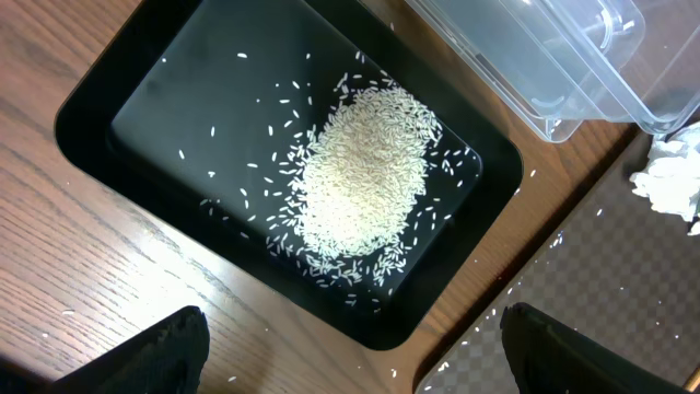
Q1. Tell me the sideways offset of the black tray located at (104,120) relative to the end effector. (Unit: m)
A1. Compared with the fingertips, the black tray located at (104,120) sits off to the side by 0.167 m left.

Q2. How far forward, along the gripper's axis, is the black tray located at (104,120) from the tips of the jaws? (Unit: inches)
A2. In the gripper's forward direction, the gap from the tips to the black tray located at (104,120) measures 6.5 in.

